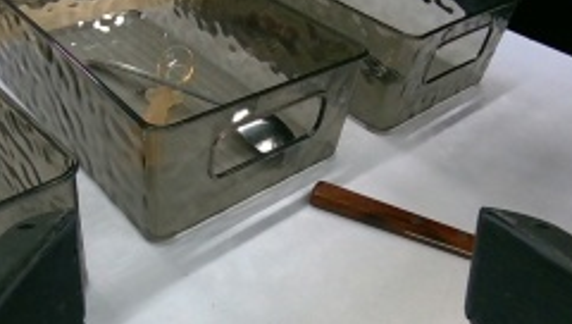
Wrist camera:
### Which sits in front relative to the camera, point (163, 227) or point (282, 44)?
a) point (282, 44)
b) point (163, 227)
b

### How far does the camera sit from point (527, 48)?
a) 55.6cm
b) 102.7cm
a

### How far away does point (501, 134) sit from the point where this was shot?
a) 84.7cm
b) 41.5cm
b

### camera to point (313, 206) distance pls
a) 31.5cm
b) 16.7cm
a

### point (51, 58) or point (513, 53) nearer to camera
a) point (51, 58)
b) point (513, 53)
a

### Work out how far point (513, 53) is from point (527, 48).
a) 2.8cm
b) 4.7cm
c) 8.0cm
a

